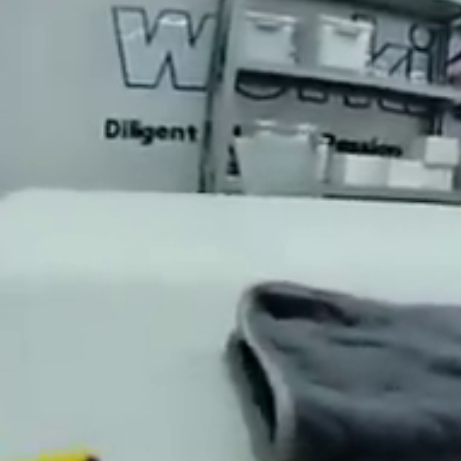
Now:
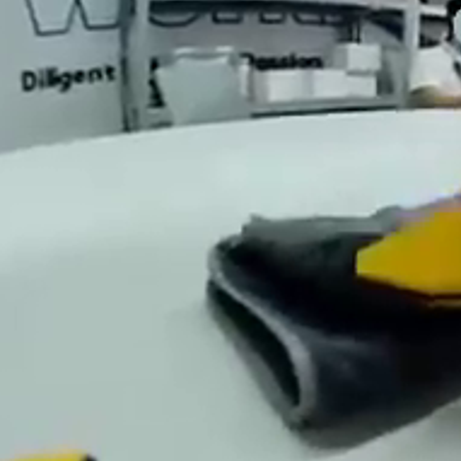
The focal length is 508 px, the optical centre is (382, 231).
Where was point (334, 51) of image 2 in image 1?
[414, 142]
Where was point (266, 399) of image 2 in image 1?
[256, 447]
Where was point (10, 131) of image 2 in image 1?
[88, 173]
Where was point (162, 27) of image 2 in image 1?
[248, 98]
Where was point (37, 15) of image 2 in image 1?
[128, 67]
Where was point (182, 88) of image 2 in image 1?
[259, 159]
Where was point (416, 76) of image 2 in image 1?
out of view
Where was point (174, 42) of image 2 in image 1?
[259, 113]
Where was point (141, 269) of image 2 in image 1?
[174, 315]
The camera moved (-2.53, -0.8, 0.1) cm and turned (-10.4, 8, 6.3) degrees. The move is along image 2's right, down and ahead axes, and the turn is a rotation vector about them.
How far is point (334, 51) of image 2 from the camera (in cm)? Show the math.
Match in image 1: (414, 142)
Lens distortion: too large to triangulate
Depth ≈ 275.3 cm
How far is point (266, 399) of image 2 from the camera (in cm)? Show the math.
Match in image 1: (256, 447)
Lens distortion: too large to triangulate
Depth ≈ 20.2 cm
